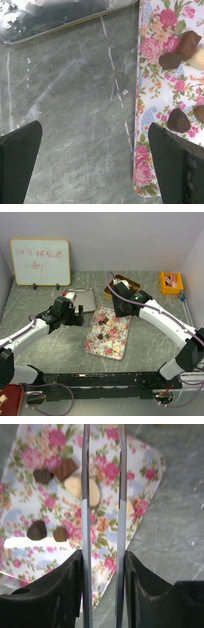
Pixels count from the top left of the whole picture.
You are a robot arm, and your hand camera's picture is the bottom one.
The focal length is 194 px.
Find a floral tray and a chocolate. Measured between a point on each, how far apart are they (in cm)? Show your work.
Floral tray: pixel (9, 553), depth: about 32.3 cm
Chocolate: pixel (37, 531), depth: about 30.2 cm
Gap in the image plane: about 6.7 cm
Depth gap = 32.3 - 30.2 = 2.1 cm
Total distance = sqrt(gap in the image plane^2 + depth gap^2) = sqrt(6.7^2 + 2.1^2) = 7.0 cm
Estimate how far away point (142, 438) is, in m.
0.29
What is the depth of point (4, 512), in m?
0.31
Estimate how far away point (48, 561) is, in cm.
33.0
